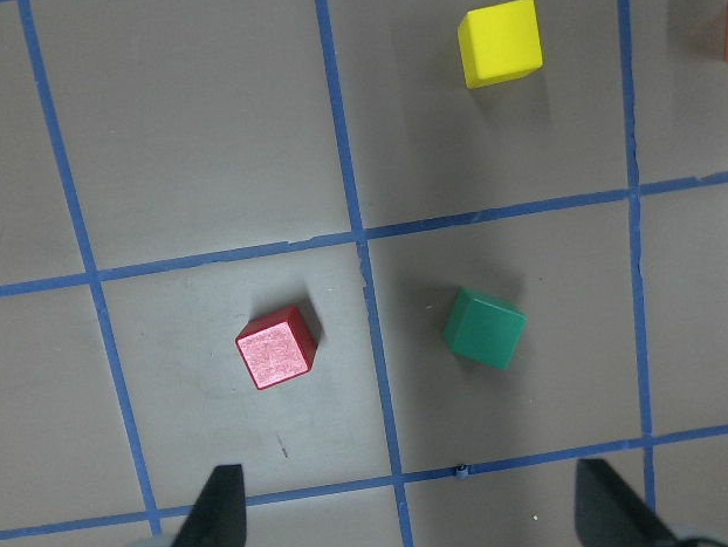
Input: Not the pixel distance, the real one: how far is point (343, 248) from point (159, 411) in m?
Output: About 0.227 metres.
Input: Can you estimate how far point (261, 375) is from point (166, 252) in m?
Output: About 0.138 metres.
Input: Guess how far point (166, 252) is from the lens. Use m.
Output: About 0.471 metres.
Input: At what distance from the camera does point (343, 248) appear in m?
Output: About 0.473 metres.
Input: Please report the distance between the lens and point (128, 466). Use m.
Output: About 0.507 metres.
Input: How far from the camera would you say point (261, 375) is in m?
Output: About 0.438 metres.
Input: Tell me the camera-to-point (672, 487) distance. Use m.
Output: About 0.520 metres.
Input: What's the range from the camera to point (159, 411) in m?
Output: About 0.498 metres.
